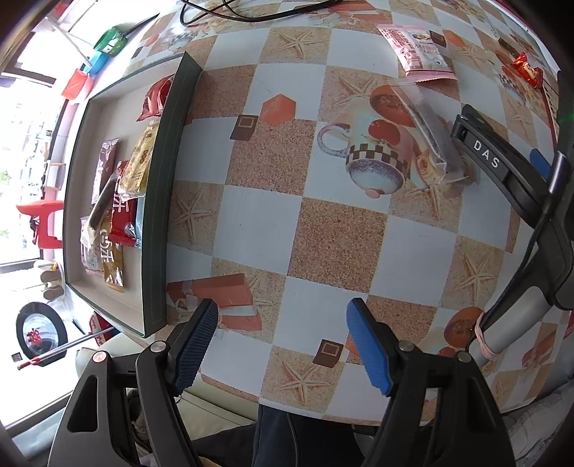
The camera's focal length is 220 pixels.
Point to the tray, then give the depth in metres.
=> x=158, y=202, 0.184 m
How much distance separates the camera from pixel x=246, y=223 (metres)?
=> 0.187
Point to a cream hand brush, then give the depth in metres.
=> no cream hand brush in this image
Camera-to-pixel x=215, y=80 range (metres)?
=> 0.182
